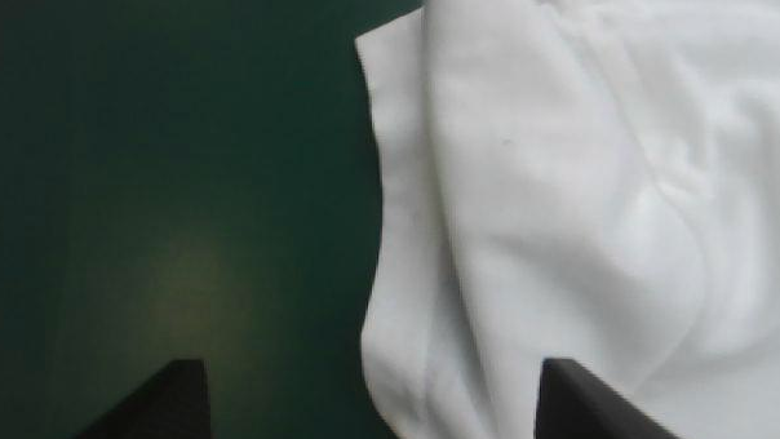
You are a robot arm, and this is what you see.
Input: How far to the left or right of where the gripper is pointing is the cloth at <621, 60> in cm?
Output: For the cloth at <621, 60>: 8.6 cm to the right.
Input: How much further along its pointing direction must the tool tip go to reach the level of the cloth at <621, 60> in cm?
Output: It's 12.8 cm.
